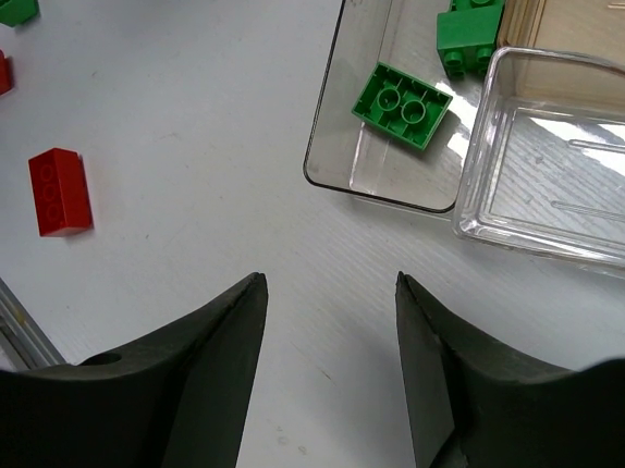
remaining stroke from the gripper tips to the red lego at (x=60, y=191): 148 mm
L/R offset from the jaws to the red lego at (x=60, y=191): 215 mm to the left
